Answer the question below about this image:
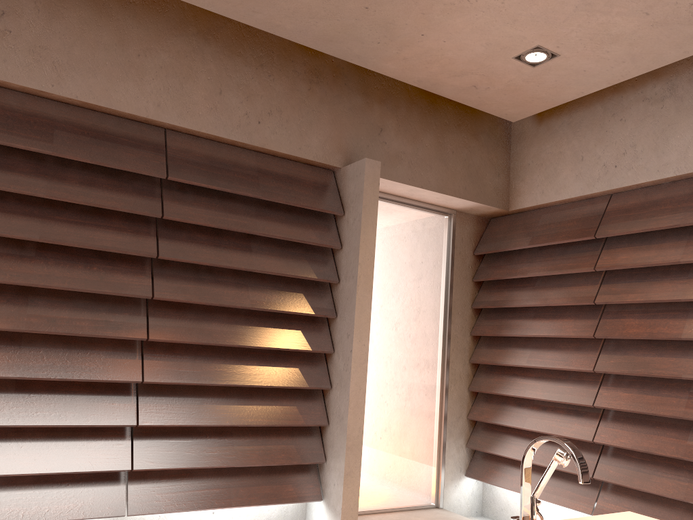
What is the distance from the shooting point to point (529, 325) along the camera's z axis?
3.79 meters

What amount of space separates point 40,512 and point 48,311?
2.66 ft

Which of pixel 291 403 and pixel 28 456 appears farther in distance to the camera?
pixel 291 403

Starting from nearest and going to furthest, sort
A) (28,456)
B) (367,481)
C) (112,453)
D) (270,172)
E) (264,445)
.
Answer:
(28,456)
(112,453)
(264,445)
(270,172)
(367,481)

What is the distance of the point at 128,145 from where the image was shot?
9.21 feet

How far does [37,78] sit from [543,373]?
3.17m

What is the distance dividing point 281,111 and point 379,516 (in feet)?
8.00

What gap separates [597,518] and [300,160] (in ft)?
7.43

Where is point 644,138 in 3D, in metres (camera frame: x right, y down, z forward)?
(1.66, -0.68, 3.34)

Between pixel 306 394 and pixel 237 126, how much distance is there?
1451 millimetres

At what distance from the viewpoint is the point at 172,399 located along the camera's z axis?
280 centimetres

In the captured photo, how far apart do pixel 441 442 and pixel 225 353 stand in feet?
5.76

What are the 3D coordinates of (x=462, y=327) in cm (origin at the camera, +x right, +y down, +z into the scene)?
(80, 47, 416)

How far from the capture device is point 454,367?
4082mm

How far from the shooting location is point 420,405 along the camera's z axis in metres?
3.94

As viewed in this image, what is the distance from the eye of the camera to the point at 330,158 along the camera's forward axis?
341 cm

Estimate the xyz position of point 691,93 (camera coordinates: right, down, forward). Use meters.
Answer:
(1.81, -0.87, 3.15)

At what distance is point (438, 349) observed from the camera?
406cm

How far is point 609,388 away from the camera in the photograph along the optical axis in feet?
10.8

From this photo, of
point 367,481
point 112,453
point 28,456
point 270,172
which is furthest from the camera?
point 367,481

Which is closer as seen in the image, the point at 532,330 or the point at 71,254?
the point at 71,254

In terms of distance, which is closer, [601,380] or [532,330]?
[601,380]

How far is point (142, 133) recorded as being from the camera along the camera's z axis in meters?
2.90
